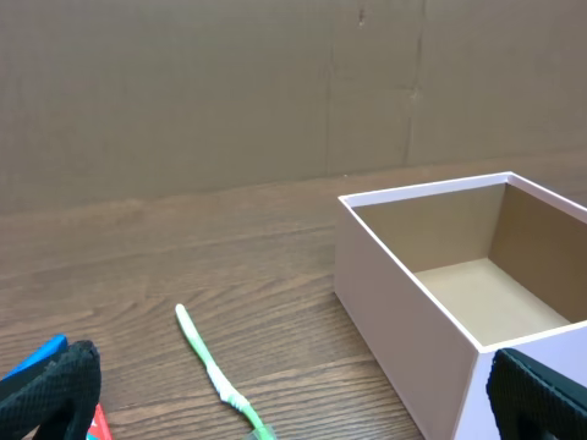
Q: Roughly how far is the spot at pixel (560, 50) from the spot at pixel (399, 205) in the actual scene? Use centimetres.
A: About 52.6 cm, straight-line.
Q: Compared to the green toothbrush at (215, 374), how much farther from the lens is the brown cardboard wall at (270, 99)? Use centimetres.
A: Around 27.7 cm deeper.
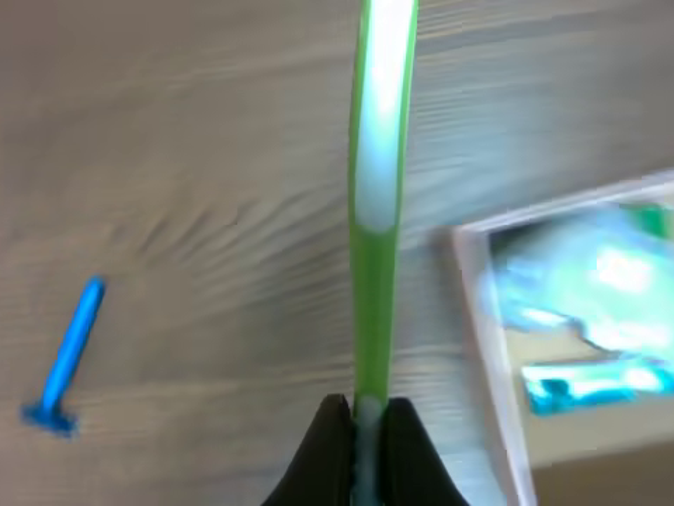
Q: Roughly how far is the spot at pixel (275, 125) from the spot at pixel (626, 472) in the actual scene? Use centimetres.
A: About 33.0 cm, straight-line.
